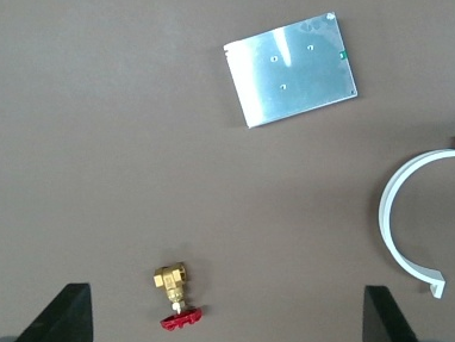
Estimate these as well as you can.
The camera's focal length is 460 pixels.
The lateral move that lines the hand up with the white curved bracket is 6 inches right.
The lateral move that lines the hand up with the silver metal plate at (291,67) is 2 inches right.
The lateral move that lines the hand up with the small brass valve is 4 inches left.
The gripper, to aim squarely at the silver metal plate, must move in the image up.
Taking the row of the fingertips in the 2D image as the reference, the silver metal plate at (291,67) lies above it.
